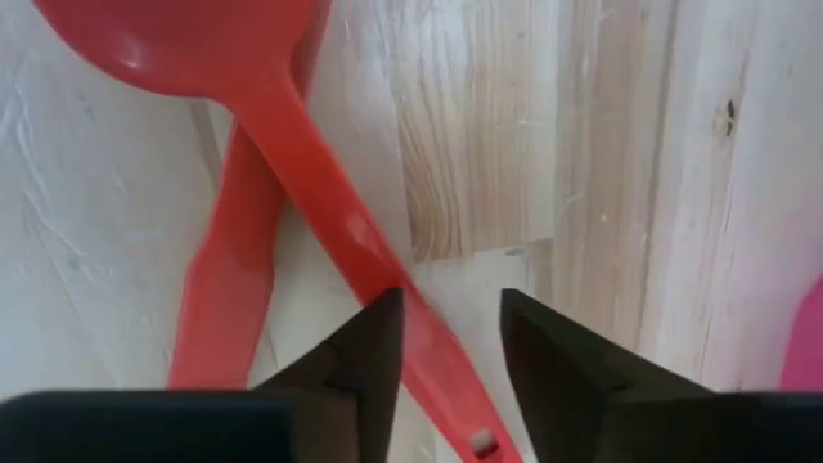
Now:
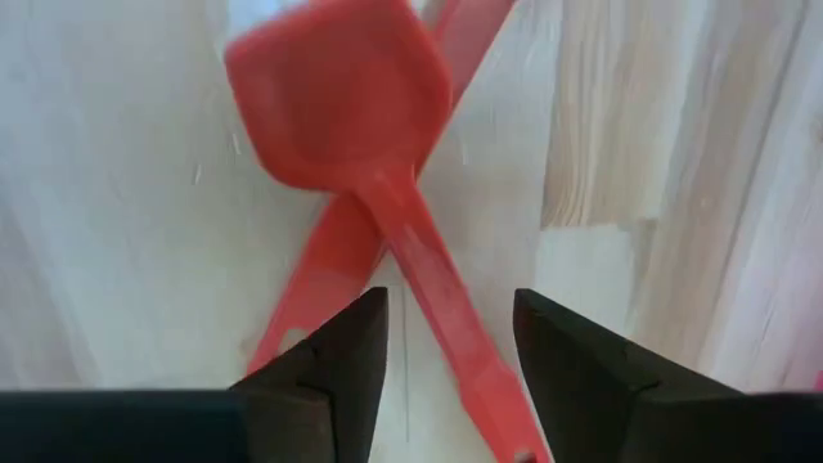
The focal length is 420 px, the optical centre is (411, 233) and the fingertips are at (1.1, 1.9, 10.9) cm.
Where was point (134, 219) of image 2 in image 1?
out of view
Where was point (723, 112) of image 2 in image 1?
[607, 117]
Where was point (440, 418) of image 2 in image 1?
out of view
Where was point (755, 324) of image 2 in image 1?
[693, 336]
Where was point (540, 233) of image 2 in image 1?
[416, 269]
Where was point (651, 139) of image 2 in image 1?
[525, 157]
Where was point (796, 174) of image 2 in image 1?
[706, 175]
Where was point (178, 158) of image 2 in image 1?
out of view
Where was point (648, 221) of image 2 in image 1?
[542, 242]
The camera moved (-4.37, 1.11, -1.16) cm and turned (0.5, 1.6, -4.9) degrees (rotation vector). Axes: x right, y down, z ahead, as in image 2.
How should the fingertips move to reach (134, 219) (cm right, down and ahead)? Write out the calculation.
Same point in image 1: out of view, so can't triangulate
Depth by eye: about 10.9 cm
Right of the camera = (x - centre x) * depth / focal length = (134 - 411) * 10.9 / 420 = -7.2 cm
Down from the camera = (y - centre y) * depth / focal length = (219 - 233) * 10.9 / 420 = -0.4 cm
Offset = (right, down, depth) - fingertips = (-7.2, -0.4, 10.9) - (1.1, 1.9, 10.9) = (-8.3, -2.3, 0.0) cm
Between the fingers? no
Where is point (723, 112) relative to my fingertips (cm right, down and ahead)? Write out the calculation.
Same point in image 1: (607, 117)
Lens distortion: small
With the camera's turn undone = (607, 117) rotated by (-0.5, -1.6, 4.9) degrees = (601, 139)
Disparity in x = 601 - 723 = -122 px
Pixels from centre = 601 - 411 = 190 px
Depth = (focal length * move right - pixels from centre * move ahead) / disparity = (420 * (-4.37) - 190 * (-1.16)) / (-122) = (-1835.4 - (-220.4)) / (-122) = -1615 / (-122) = 13.2 cm
Right of the camera = (x - centre x) * depth / focal length = (723 - 411) * 13.2 / 420 = 9.8 cm
Down from the camera = (y - centre y) * depth / focal length = (112 - 233) * 13.2 / 420 = -3.8 cm
Offset = (right, down, depth) - fingertips = (9.8, -3.8, 13.2) - (1.1, 1.9, 10.9) = (8.7, -5.7, 2.3) cm
Between the fingers? no
